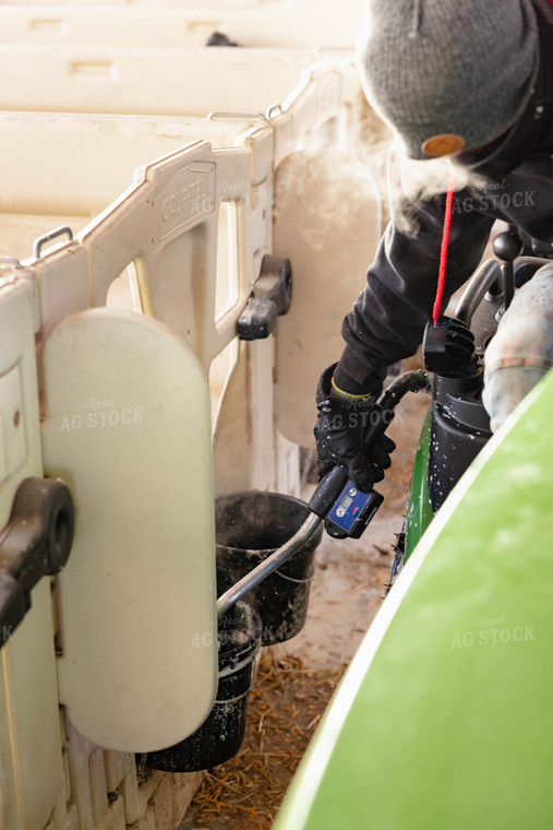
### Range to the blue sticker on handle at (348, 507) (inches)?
~98.7 inches

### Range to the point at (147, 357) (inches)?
~78.0 inches

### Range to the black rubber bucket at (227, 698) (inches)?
~94.5 inches

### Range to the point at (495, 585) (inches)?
~61.1 inches

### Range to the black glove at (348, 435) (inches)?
~98.0 inches

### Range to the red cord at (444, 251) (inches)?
~84.3 inches

